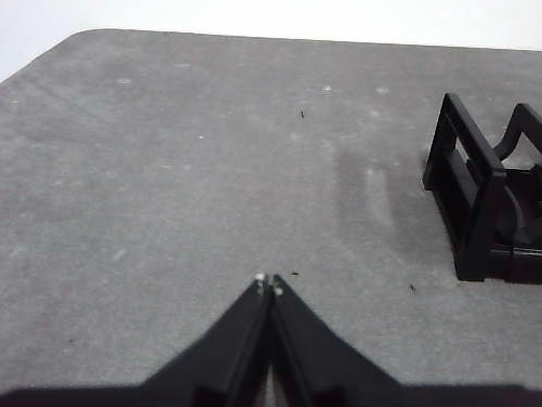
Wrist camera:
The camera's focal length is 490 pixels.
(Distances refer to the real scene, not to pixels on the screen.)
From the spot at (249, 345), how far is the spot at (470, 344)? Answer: 21.2 cm
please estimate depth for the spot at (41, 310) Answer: 27.6 cm
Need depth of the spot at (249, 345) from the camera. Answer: 9.4 cm
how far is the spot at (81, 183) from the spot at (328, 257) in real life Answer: 20.2 cm
